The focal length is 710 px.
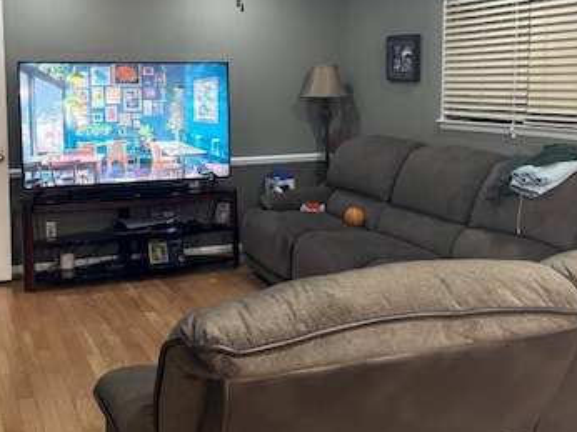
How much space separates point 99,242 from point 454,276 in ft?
13.2

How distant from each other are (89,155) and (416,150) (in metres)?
2.26

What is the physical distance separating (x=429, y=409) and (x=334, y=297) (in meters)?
0.37

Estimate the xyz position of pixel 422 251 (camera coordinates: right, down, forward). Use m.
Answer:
(0.77, 0.19, 4.25)

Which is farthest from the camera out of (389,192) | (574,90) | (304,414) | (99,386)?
(389,192)

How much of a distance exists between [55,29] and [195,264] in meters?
2.05

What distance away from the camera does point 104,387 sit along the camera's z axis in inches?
83.9

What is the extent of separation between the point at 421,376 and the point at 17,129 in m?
4.23

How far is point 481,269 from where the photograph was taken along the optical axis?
169 cm

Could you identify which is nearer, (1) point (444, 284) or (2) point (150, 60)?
(1) point (444, 284)

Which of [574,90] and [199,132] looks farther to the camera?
[199,132]

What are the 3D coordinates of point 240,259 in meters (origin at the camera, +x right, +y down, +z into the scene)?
(-0.38, 0.34, 5.73)

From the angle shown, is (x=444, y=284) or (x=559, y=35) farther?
(x=559, y=35)

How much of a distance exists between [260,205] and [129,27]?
1731 mm

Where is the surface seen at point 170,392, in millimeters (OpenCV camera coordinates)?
(-252, 374, 1542)

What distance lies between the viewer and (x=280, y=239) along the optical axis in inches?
185

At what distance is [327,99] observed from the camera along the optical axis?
6.01 meters

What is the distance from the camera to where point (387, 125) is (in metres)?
5.55

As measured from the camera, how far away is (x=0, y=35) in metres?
4.68

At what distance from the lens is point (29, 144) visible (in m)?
4.78

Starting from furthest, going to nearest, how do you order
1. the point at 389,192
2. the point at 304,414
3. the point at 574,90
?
the point at 389,192
the point at 574,90
the point at 304,414

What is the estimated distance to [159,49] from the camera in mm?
5386

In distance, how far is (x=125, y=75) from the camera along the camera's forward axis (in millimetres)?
4996
